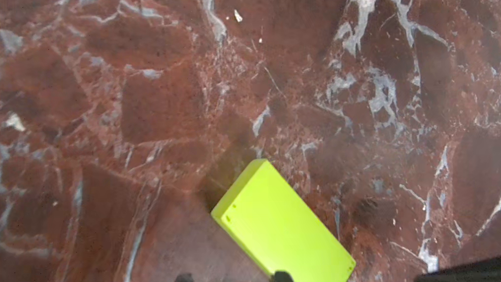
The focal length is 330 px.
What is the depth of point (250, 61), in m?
0.16
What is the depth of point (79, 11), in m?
0.14
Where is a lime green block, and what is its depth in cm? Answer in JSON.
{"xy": [260, 211], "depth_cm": 13.5}
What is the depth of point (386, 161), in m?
0.18
